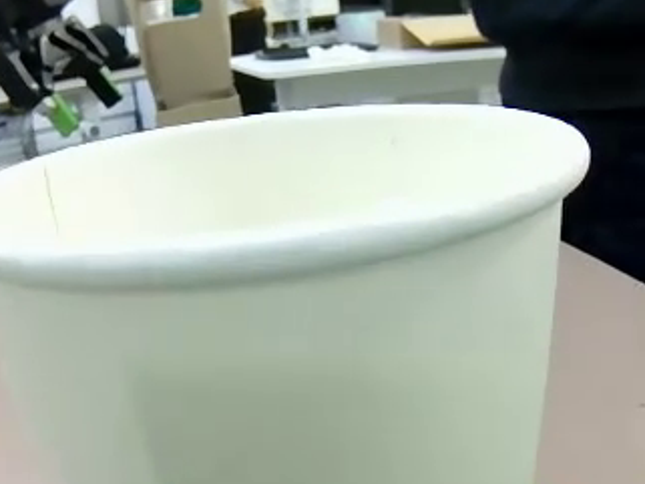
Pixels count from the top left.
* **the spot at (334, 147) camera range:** 13.5cm
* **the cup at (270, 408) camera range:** 6.6cm
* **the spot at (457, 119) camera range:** 12.1cm
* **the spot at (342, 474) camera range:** 6.9cm
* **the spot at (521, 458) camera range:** 8.5cm
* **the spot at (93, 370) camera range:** 6.7cm
